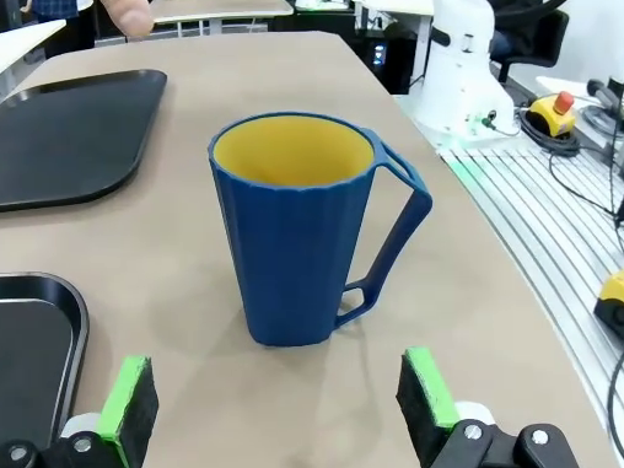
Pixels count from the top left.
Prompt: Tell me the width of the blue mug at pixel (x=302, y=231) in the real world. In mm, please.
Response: My estimate is 103 mm.

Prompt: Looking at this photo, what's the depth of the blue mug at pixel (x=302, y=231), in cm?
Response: That's 19.5 cm.

